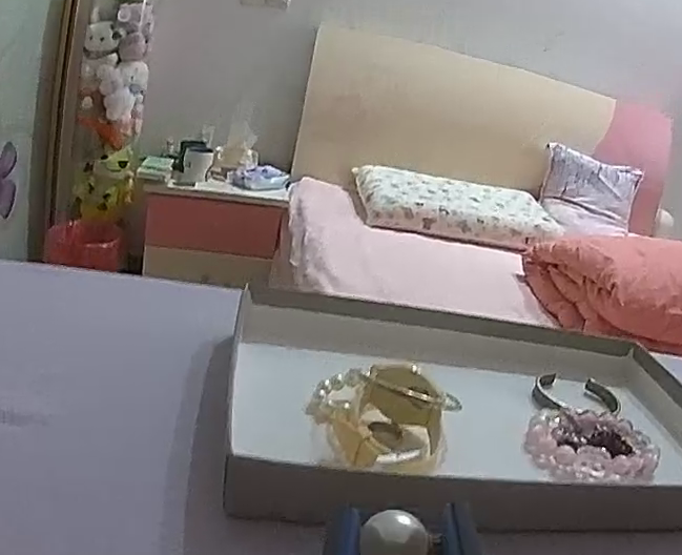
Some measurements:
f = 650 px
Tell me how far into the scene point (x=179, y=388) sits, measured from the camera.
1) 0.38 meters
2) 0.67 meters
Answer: 1
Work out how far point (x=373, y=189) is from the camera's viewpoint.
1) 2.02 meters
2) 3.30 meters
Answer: 1
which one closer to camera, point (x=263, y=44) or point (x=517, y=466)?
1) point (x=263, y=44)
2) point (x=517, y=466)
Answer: 2
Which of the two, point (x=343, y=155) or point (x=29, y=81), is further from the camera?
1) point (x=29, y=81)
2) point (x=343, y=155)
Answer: 2
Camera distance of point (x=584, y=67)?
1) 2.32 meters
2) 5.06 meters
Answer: 1
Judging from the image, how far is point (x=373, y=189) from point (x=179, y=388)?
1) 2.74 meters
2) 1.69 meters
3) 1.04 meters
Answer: 2
